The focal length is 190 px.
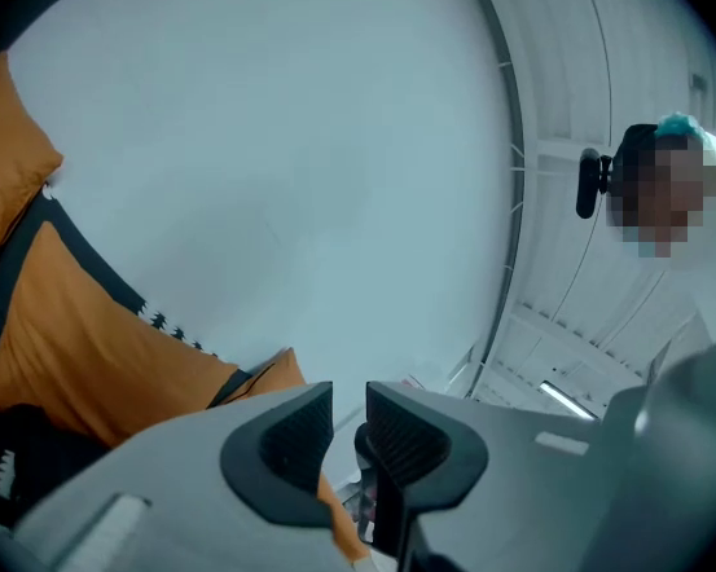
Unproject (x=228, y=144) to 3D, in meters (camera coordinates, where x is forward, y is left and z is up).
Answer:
(0.347, 0.300, 0.336)

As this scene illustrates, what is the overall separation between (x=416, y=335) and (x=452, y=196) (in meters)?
0.85

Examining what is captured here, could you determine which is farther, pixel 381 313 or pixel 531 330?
pixel 531 330

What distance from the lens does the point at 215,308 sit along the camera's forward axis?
1.571 ft

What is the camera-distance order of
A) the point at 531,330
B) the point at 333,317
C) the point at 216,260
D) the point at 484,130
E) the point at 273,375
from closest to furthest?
the point at 216,260 → the point at 273,375 → the point at 333,317 → the point at 484,130 → the point at 531,330

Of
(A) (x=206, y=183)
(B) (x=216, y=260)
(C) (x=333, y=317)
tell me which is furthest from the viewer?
(C) (x=333, y=317)

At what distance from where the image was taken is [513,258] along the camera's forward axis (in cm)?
176.2

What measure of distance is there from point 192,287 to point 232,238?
173 mm

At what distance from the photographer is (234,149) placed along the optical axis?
1.183 ft

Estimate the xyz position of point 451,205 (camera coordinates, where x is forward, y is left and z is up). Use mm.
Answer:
(906, -474, 411)

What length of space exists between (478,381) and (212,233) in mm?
5650

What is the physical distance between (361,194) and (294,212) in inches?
9.13

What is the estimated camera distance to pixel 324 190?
53.4 cm

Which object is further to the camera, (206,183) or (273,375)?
(273,375)

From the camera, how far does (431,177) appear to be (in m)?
0.76

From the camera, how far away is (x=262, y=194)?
0.44 m

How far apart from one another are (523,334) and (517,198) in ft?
6.82

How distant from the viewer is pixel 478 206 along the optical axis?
1.07m

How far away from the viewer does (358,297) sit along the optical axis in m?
0.78

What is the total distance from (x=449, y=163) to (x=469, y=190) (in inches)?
10.07

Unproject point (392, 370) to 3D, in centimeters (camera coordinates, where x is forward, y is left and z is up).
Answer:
(124.2, -23.8, -57.0)

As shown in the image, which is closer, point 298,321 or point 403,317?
point 298,321

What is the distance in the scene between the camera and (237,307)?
1.697 feet
